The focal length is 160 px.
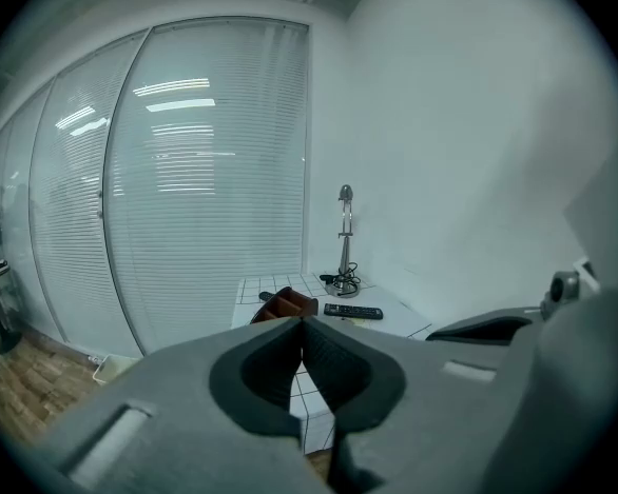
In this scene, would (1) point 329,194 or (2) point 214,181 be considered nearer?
(2) point 214,181

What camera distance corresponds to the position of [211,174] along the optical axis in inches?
24.21

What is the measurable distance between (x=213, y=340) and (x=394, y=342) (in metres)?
0.089

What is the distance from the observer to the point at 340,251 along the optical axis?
869mm

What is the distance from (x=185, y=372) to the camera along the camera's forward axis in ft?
0.131

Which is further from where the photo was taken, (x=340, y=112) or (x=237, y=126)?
(x=340, y=112)

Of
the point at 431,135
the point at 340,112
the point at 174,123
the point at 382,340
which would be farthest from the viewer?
the point at 340,112

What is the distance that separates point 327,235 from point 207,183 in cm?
64.0

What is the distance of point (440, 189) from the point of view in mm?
409

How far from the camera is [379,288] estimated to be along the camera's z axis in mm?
697

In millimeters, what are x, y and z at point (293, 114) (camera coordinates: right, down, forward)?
(-72, -671, 657)

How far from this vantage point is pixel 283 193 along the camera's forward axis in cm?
74.4

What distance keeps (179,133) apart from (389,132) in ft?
3.133

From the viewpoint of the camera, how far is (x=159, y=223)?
0.579 m

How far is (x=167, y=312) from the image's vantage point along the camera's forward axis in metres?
0.668

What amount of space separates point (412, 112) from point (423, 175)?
261 millimetres

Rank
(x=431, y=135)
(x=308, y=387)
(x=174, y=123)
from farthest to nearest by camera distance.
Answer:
(x=174, y=123), (x=431, y=135), (x=308, y=387)

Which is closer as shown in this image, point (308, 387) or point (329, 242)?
point (308, 387)

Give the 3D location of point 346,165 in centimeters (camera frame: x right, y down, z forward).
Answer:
(20.0, -42.7, 77.2)

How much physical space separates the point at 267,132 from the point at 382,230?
0.713 metres

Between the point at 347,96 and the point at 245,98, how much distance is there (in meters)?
0.559

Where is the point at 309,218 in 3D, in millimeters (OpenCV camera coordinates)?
(3, -142, 782)

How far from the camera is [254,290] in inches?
25.59
